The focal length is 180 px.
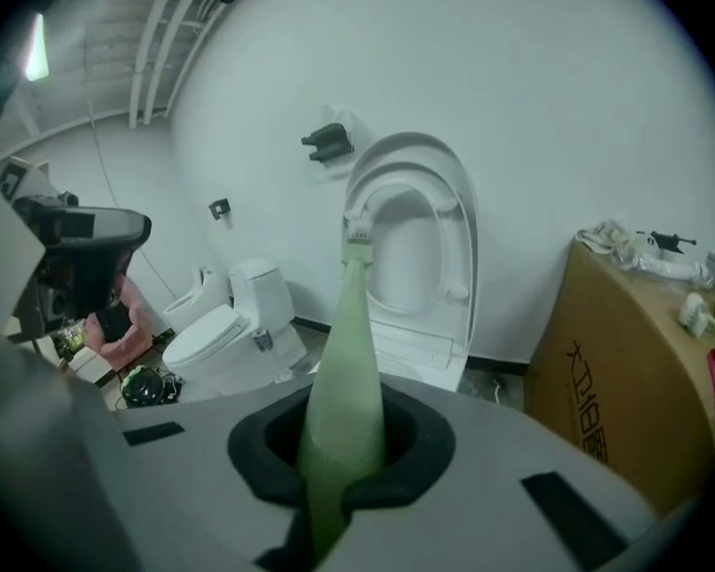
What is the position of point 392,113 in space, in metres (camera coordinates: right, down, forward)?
(0.119, -0.562, 0.459)

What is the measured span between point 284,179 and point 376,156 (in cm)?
58.5

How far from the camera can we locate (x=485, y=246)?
54.6 cm

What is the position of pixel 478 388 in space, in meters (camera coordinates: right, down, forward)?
(0.527, 0.453, 0.675)

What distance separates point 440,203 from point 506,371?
0.85 m

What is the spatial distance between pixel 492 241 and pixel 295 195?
2.847 ft

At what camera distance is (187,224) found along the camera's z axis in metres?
1.56

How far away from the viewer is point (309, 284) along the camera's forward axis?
3.636 feet

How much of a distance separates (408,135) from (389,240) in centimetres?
27.8

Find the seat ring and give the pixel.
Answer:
[413, 244]

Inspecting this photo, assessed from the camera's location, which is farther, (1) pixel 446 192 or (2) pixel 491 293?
(2) pixel 491 293

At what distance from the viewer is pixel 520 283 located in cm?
53.2

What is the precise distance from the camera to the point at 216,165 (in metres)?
1.00

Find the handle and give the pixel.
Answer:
(344, 371)

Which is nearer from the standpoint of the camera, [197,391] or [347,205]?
[347,205]

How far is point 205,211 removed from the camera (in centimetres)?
137.4

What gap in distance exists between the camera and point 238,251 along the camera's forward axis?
4.464 ft

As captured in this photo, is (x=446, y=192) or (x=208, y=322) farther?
(x=208, y=322)

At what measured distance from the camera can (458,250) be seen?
360mm
